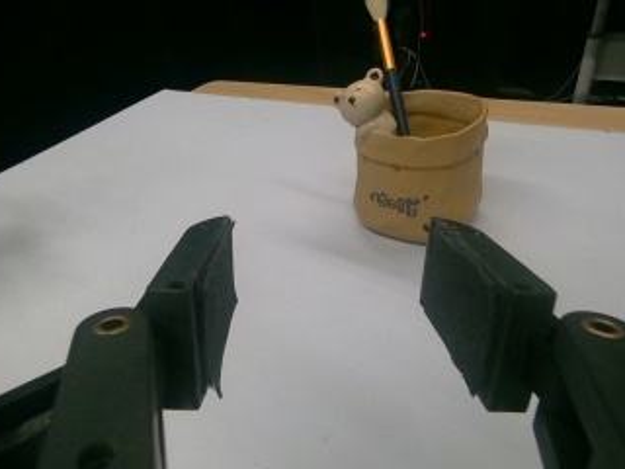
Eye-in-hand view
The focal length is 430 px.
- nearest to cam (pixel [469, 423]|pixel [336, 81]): pixel [469, 423]
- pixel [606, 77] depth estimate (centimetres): 143.7
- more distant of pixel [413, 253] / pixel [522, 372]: pixel [413, 253]
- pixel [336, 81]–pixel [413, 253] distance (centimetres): 143.3
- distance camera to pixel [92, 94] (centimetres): 114.5
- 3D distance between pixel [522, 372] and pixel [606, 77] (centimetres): 173.5
